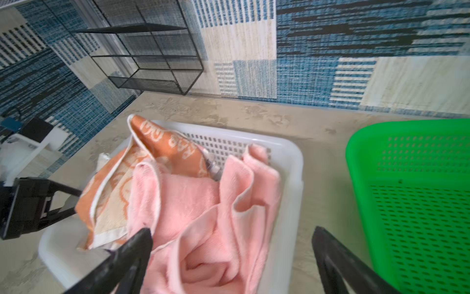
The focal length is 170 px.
which way should the gripper go, right or left, to line up with the pink towel at <209, 225>?
Answer: Left
hey, in this photo is the green basket at <408, 159> on the left or right side of the orange towel at <157, 144>?
Answer: Right
Looking at this photo, which direction (right or left) should the gripper shift to line up with the white basket at <69, 263>?
Answer: Left
In the camera image, is the white basket at <69, 263> up or down from the orange towel at <157, 144>?
Answer: Down
